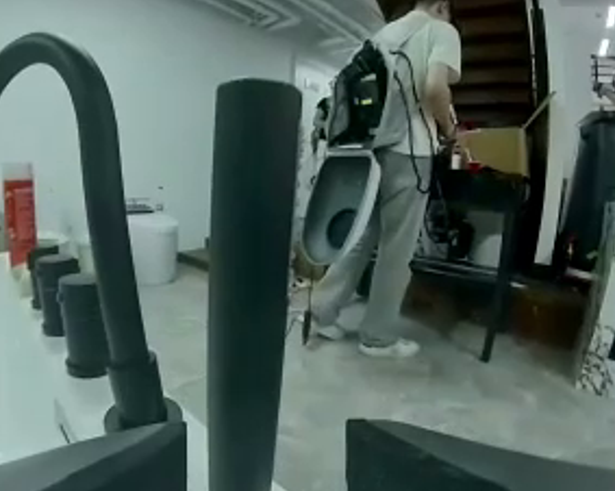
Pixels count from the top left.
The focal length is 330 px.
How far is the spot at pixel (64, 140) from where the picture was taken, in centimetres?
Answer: About 279.1 cm.
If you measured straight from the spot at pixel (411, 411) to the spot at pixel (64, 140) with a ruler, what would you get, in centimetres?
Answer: About 380.2 cm.
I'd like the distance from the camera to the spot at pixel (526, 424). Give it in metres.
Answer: About 1.381 m.
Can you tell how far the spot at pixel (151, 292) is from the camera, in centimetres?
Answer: About 292.1 cm.
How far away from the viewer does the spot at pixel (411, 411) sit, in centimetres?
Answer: About 151.9 cm.
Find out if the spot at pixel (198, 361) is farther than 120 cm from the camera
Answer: Yes.
